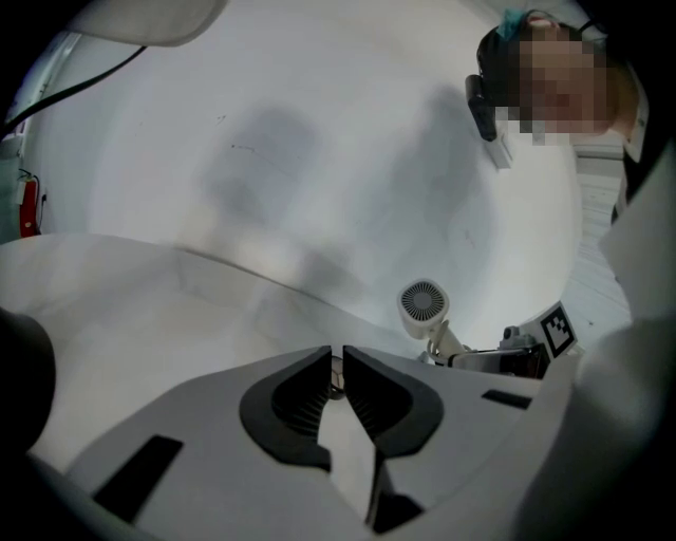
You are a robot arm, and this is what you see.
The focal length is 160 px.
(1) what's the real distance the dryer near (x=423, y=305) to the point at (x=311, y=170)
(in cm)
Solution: 27.5 centimeters.
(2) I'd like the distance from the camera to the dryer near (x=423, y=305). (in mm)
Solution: 200 millimeters.
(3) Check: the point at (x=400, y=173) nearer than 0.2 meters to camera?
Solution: No.
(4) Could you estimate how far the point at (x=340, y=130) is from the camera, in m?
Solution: 0.225 meters.
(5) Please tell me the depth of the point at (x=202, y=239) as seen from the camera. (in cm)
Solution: 24.9 centimeters.
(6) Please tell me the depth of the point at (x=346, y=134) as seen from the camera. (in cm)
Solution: 22.9 centimeters.
